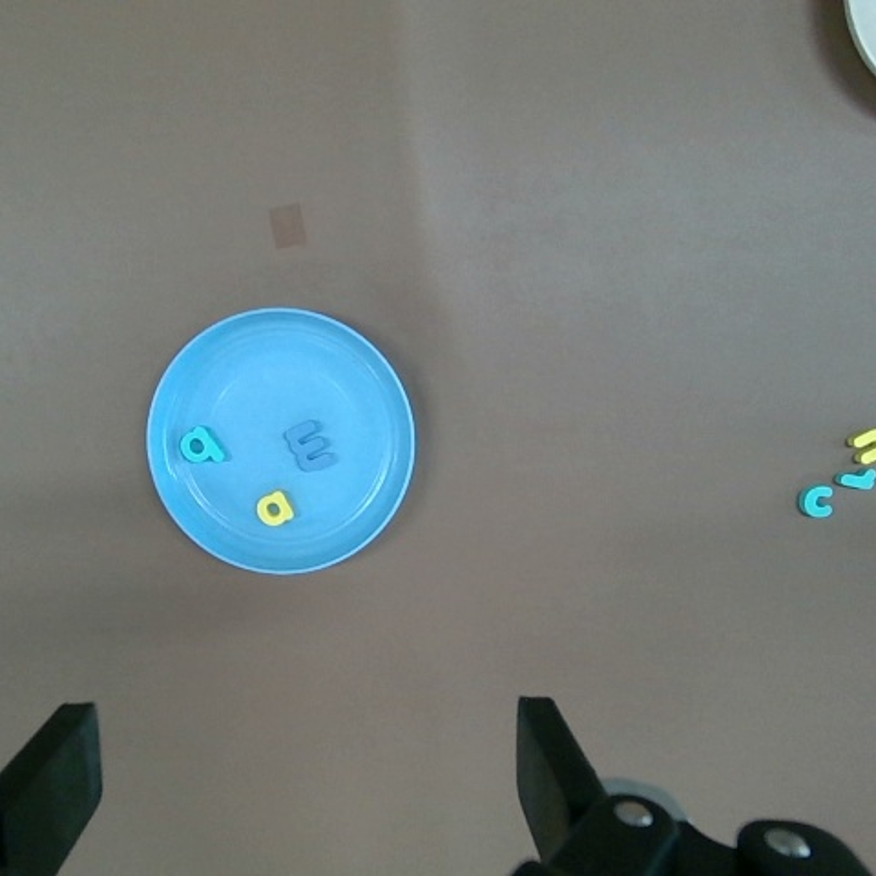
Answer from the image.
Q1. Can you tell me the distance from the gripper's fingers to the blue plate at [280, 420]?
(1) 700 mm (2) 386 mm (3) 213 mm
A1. (2) 386 mm

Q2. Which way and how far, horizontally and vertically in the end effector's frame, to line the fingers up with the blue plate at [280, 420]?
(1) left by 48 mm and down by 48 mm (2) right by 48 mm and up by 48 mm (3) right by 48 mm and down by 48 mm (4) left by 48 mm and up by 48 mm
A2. (4) left by 48 mm and up by 48 mm

